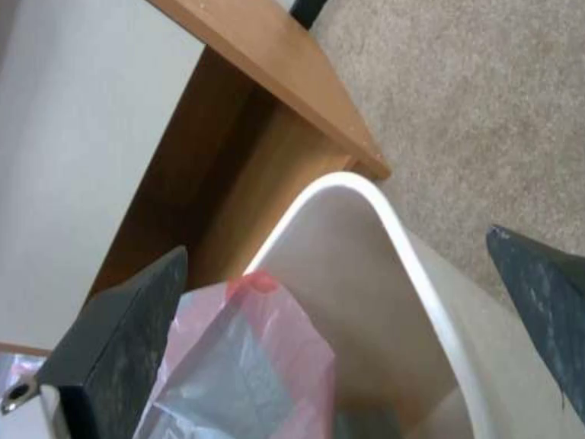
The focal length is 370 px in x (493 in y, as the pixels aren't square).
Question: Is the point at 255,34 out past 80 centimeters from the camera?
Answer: no

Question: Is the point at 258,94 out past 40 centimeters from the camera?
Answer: yes

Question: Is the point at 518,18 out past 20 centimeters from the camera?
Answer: yes

